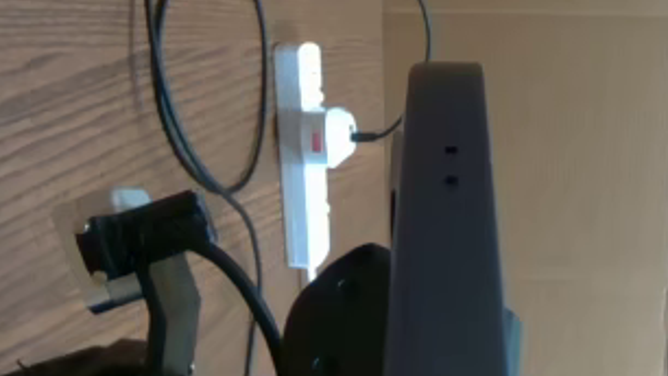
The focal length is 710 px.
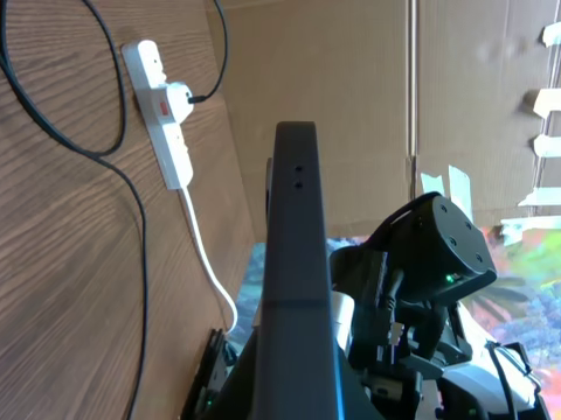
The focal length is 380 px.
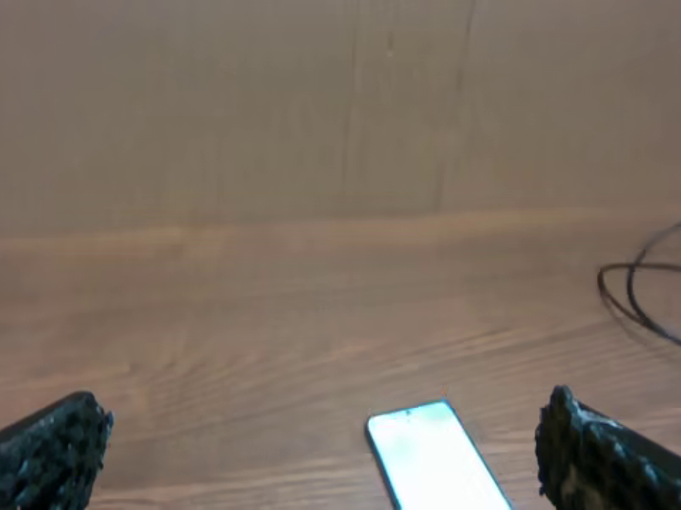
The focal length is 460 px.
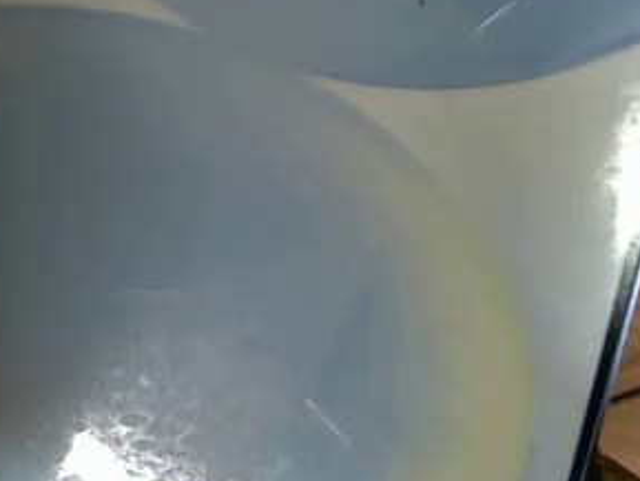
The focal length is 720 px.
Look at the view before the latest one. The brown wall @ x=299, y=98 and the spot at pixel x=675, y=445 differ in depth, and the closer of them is the spot at pixel x=675, y=445.
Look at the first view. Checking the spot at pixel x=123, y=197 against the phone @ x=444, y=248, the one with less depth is the phone @ x=444, y=248.
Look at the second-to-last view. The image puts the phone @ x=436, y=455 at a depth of 34.8 cm.
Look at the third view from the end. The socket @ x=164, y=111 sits 50.6 cm from the camera.
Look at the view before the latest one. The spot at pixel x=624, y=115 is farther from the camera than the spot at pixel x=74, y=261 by 13.0 cm.
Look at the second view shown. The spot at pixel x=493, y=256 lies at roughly 103.5 cm from the camera.
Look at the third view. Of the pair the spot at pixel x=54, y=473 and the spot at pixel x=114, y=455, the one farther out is the spot at pixel x=114, y=455.
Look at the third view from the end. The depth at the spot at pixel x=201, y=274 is 68.2 cm.
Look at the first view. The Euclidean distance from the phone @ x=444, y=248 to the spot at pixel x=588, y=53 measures 93.4 cm.
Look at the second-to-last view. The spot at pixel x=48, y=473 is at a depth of 7.7 cm.
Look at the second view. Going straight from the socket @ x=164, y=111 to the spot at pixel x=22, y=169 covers 21.3 cm.
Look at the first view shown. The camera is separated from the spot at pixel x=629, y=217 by 96.4 cm.
